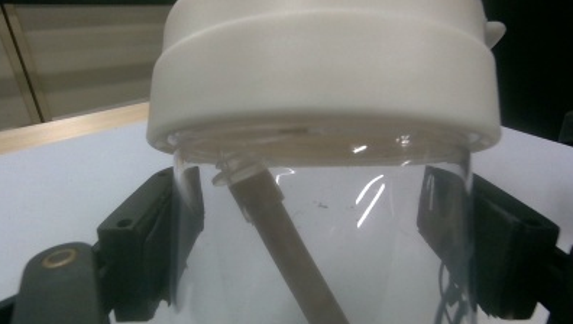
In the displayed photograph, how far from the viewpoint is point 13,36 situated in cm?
104.5

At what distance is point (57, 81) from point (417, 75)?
4.877 ft

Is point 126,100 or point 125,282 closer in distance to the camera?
point 125,282

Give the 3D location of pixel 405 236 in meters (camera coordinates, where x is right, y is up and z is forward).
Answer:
(0.024, -0.015, 0.063)

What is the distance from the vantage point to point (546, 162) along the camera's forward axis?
35.4 centimetres

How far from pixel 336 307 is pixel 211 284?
0.088 ft

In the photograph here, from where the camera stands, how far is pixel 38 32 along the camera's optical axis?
109.4cm

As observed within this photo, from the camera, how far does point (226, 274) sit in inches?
2.60

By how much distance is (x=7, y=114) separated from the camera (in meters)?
1.110

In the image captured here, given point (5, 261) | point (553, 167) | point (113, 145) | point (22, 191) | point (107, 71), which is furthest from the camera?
point (107, 71)

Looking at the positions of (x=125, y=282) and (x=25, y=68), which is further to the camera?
(x=25, y=68)

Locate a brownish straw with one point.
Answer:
(291,255)

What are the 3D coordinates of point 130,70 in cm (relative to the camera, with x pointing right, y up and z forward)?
(-69.7, 41.1, 138.5)

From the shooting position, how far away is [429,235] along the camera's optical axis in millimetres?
65

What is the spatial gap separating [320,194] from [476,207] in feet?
0.134

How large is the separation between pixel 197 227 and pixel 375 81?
1.88 inches

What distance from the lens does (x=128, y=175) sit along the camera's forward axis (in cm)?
25.8

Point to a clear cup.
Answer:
[320, 242]

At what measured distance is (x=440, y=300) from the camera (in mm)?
66
